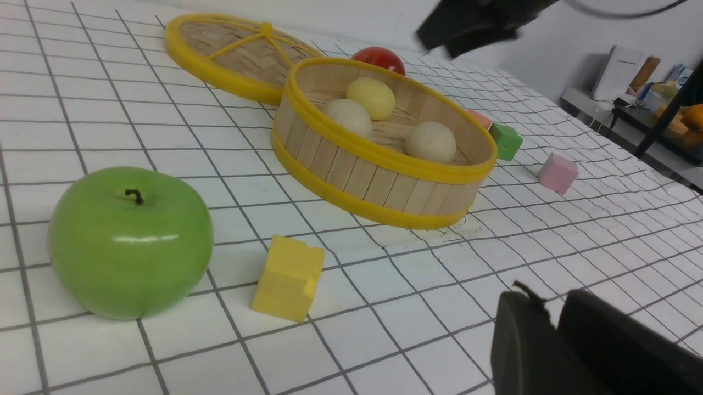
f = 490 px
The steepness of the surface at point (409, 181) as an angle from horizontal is 84 deg.
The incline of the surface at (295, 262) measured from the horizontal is 2 deg.
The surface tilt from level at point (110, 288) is 90 deg.
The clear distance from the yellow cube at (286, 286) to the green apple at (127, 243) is 34 millimeters.
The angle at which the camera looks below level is 31 deg.
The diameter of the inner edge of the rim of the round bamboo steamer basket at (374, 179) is 207 millimeters.
